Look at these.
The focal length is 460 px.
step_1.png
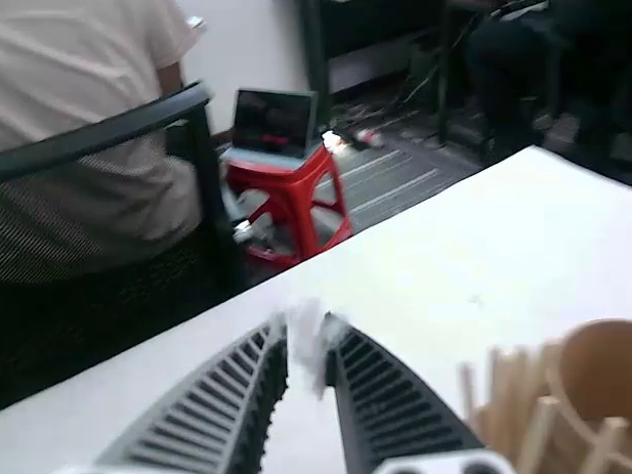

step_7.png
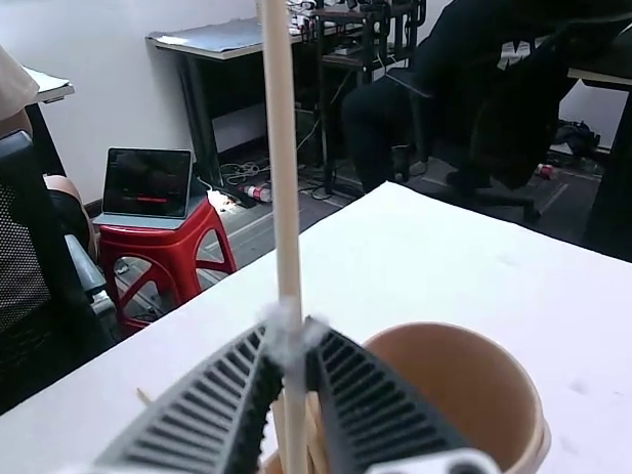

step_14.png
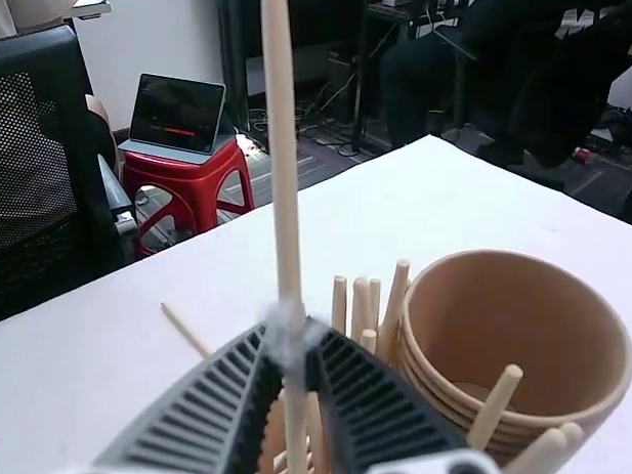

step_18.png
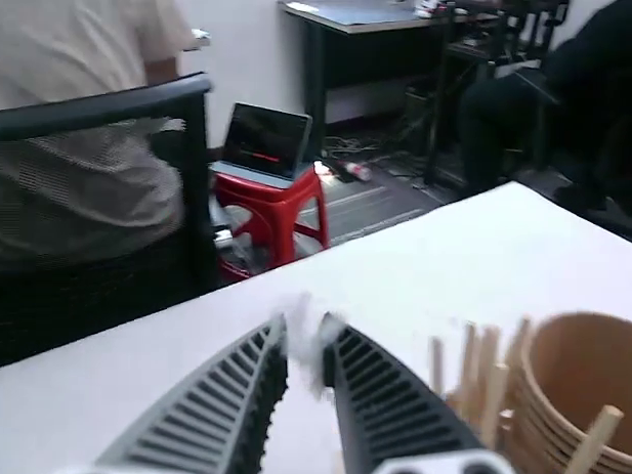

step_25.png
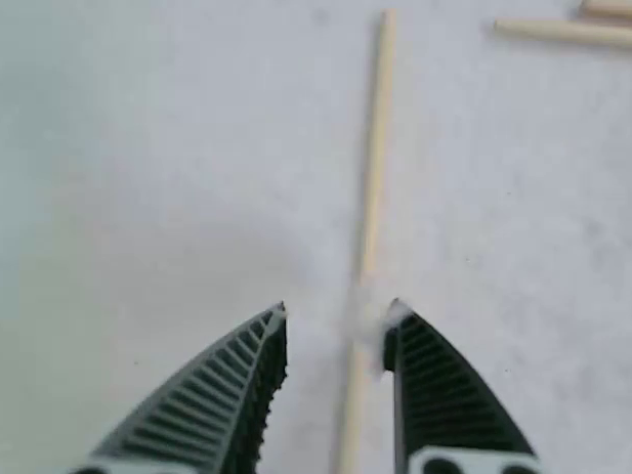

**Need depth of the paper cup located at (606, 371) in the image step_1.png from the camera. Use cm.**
23

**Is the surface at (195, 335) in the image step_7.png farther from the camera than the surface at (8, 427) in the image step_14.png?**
yes

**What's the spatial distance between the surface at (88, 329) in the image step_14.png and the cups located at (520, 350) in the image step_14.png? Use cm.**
34

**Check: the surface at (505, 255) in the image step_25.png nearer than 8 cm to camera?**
no

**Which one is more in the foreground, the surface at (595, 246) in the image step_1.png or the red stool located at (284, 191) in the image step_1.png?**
surface at (595, 246) in the image step_1.png

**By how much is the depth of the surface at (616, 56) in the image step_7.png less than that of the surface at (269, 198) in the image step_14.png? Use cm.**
61

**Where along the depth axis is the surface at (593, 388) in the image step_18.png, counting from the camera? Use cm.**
23

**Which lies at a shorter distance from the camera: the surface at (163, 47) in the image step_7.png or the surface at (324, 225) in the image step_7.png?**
surface at (324, 225) in the image step_7.png

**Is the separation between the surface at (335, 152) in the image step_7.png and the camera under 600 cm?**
yes

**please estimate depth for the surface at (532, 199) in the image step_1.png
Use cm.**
60

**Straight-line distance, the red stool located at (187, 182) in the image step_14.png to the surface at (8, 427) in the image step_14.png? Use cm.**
99

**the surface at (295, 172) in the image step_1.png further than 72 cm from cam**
yes

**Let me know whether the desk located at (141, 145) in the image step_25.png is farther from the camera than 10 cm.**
yes

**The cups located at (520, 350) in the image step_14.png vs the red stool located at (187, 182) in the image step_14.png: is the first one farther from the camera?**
no

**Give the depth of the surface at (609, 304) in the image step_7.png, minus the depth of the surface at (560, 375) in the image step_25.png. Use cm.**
31

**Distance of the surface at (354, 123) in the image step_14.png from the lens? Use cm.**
248

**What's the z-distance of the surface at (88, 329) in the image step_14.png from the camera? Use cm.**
39

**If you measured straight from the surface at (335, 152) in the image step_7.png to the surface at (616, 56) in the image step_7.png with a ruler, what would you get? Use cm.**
149

